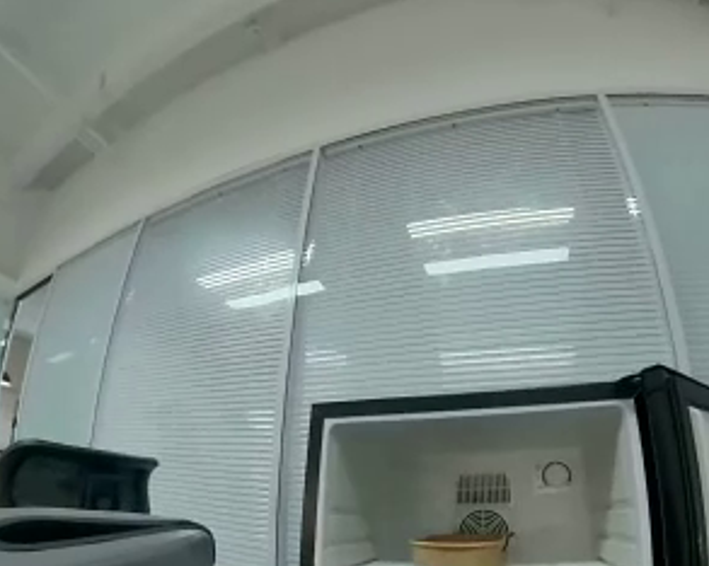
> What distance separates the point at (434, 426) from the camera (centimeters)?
42.4 cm
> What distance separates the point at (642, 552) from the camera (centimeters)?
22.7 cm
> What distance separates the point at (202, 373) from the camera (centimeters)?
130.3 cm
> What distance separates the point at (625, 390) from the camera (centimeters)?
32.6 cm
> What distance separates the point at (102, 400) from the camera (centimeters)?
152.7 cm
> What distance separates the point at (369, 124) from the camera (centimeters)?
155.8 cm
